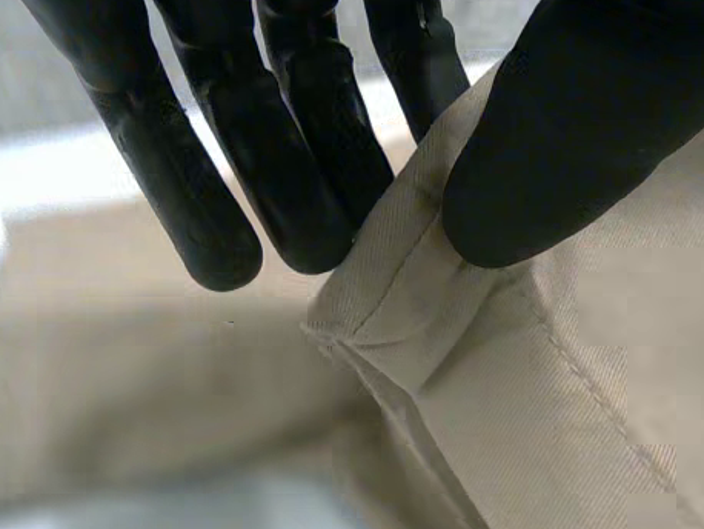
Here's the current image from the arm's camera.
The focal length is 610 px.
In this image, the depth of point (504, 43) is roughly 781 millimetres.
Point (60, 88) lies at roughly 626 millimetres from the camera.
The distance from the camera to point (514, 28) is 775 millimetres.
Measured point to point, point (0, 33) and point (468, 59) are 516 millimetres apart.
